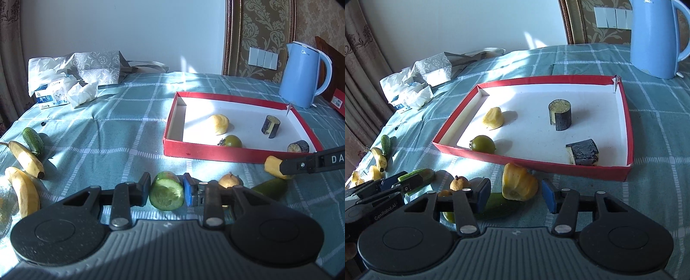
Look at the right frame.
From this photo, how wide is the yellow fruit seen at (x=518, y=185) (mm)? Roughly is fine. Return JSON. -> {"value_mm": 42}
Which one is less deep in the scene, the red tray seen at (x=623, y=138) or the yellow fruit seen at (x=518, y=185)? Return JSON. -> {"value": "yellow fruit"}
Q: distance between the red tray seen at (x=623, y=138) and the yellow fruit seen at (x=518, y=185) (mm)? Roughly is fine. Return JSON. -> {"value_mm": 161}
